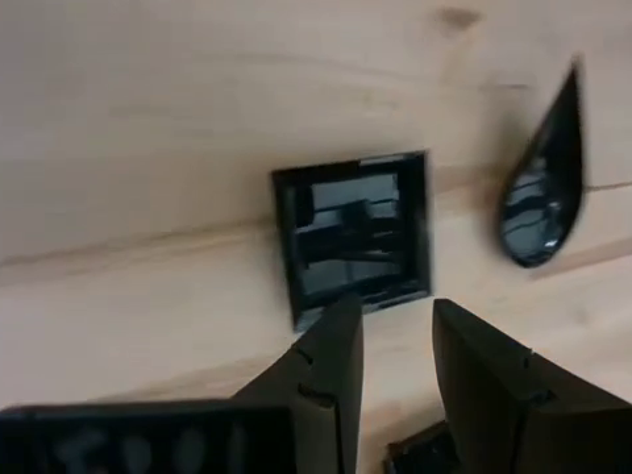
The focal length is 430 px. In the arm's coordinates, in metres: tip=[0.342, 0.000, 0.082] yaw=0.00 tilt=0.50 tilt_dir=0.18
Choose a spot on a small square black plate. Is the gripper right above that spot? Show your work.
Small square black plate: pixel (350, 203)
Going straight down, the gripper lands at: (316, 255)
Error right in the picture ~ 0.014 m
Error up in the picture ~ 0.019 m
Picture right, in the arm's axes = (cos(yaw), sin(yaw)) = (cos(0.00), sin(0.00)) = (1.000, 0.000)
Picture up, in the arm's axes = (-sin(yaw), cos(yaw)) = (0.000, 1.000)
Move = error right * picture right + error up * picture up = 0.014 * (1.000, 0.000) + 0.019 * (0.000, 1.000) = (0.014, 0.019) m
New position = tip + move = (0.342, 0.000) + (0.014, 0.019) = (0.356, 0.019) m
Length of the move = sqrt(0.014**2 + 0.019**2) = 0.024 m
Lined up (within 0.02 m)? 0.024 >= 0.02, so no
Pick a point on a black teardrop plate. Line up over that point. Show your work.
Black teardrop plate: pixel (543, 190)
Going straight down, the gripper lands at: (316, 255)
Error right in the picture ~ 0.110 m
Error up in the picture ~ 0.018 m
Picture right, in the arm's axes = (cos(yaw), sin(yaw)) = (cos(0.00), sin(0.00)) = (1.000, 0.000)
Picture up, in the arm's axes = (-sin(yaw), cos(yaw)) = (0.000, 1.000)
Move = error right * picture right + error up * picture up = 0.110 * (1.000, 0.000) + 0.018 * (0.000, 1.000) = (0.110, 0.018) m
New position = tip + move = (0.342, 0.000) + (0.110, 0.018) = (0.452, 0.018) m
Length of the move = sqrt(0.110**2 + 0.018**2) = 0.111 m
Lined up before the move (within 0.02 m)? 0.111 >= 0.02, so no
